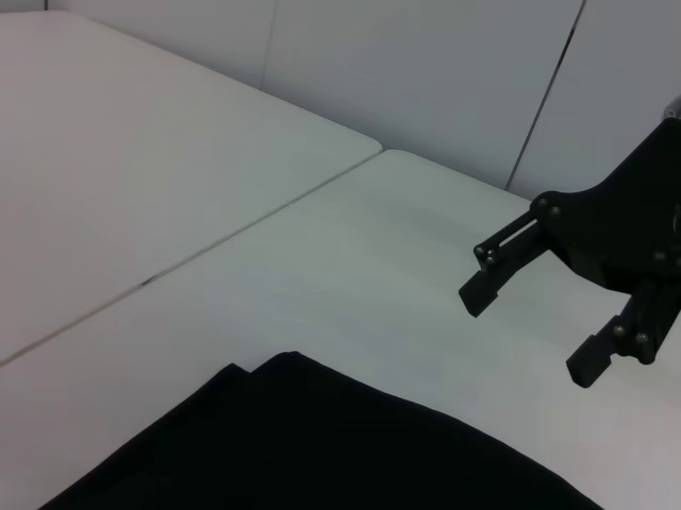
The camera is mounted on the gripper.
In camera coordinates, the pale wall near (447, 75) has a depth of 821 mm.
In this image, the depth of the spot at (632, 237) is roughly 290 mm.
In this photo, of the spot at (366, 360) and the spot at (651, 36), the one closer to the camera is the spot at (366, 360).
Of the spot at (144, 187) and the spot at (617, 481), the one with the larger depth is the spot at (144, 187).
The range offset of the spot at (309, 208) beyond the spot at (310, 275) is 106 mm.
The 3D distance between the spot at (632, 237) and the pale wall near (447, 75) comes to 575 mm.
